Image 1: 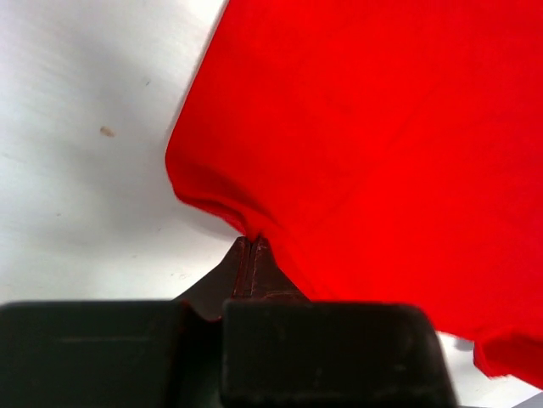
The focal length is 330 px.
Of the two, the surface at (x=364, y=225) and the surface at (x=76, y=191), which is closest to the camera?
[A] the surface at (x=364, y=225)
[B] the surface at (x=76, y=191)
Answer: B
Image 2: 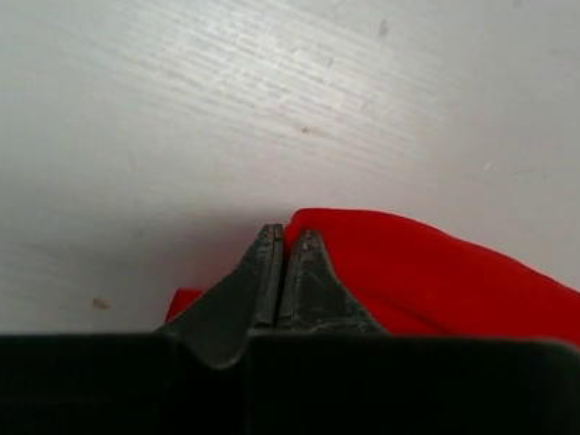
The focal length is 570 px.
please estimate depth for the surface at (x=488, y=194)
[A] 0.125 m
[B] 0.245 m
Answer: B
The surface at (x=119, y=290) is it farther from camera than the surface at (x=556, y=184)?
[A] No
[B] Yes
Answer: A
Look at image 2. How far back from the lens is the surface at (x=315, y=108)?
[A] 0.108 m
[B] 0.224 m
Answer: B
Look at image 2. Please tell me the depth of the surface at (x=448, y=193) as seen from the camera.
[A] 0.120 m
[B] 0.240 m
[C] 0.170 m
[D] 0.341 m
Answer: B
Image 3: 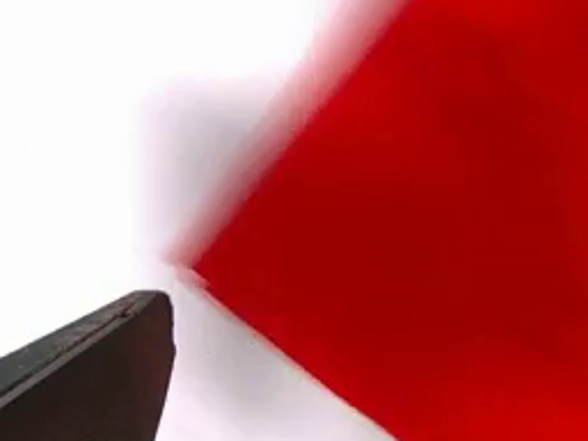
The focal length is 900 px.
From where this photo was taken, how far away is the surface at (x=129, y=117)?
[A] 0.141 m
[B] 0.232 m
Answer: B
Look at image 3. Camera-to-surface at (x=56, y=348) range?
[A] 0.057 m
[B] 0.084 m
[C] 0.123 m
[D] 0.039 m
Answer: C
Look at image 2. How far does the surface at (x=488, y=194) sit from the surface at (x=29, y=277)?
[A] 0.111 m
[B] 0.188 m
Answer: B
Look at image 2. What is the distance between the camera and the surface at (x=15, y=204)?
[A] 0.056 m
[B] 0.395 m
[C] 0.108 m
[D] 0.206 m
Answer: D
